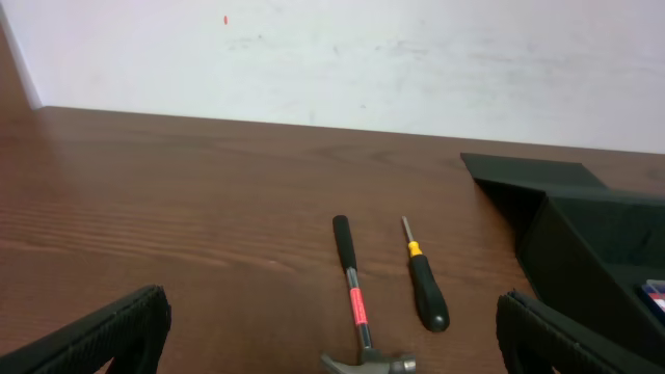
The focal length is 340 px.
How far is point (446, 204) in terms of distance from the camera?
43.3cm

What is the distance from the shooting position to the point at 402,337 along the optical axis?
269 mm

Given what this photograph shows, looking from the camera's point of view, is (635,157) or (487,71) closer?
(487,71)

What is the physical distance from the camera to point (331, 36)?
0.525m

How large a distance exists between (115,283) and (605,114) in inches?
28.95

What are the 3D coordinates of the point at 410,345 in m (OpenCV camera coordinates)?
(0.059, 0.124, 0.264)

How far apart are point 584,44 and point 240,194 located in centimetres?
55.6

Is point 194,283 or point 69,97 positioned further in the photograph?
point 69,97

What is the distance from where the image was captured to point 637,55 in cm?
51.4

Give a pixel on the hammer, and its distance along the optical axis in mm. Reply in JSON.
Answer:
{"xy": [354, 296], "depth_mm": 283}

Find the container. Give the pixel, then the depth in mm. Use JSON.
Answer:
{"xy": [593, 234], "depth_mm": 328}

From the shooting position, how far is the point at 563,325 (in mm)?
71

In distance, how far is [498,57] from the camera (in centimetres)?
52.7

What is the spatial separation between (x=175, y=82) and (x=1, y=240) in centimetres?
34.7

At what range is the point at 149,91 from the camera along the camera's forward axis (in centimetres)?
59.7

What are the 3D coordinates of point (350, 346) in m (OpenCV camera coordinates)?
(0.012, 0.123, 0.260)

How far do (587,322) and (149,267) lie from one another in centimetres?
37.1

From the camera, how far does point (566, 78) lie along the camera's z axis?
538 millimetres

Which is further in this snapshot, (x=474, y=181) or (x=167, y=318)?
(x=474, y=181)
